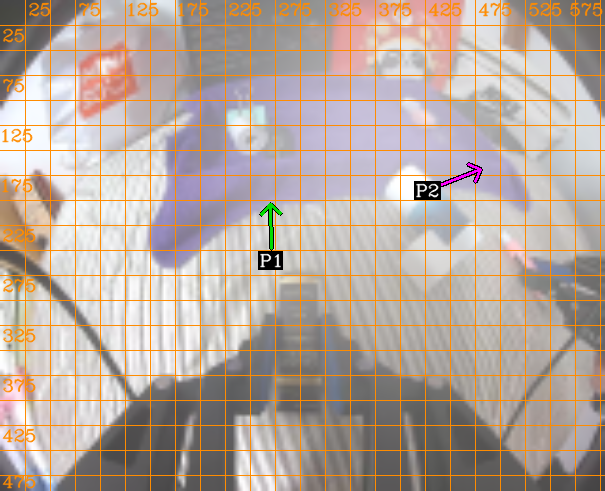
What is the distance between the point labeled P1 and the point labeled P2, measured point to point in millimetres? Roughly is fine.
199 millimeters

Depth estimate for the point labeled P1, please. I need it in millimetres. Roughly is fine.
164 millimeters

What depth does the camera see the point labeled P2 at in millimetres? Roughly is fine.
156 millimeters

